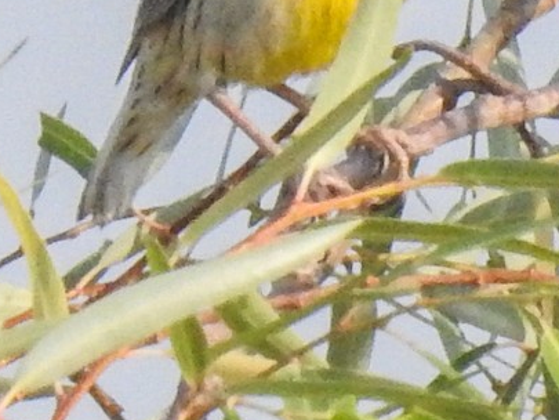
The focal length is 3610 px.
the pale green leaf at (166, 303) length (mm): 114
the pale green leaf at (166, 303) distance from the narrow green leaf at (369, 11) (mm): 134
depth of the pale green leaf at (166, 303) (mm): 1087
